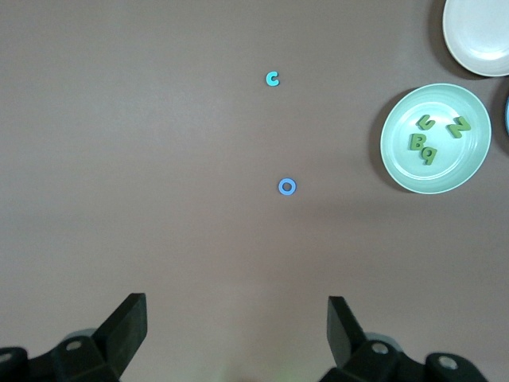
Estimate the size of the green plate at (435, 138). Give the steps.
Physical size ~ 20.0 cm
Opposite edges: (394, 179), (477, 97)
Size in the image = sqrt((477 - 394)**2 + (179 - 97)**2) = 117 px
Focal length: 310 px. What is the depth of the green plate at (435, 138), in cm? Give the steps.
Distance = focal length * physical size / size in the image = 310 * 20.0 / 117 = 53.0 cm
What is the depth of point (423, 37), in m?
0.546
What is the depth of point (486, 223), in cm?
61.1
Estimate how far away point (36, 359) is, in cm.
10.5
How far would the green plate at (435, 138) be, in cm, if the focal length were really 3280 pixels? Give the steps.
Distance = focal length * physical size / size in the image = 3280 * 20.0 / 117 = 560.7 cm
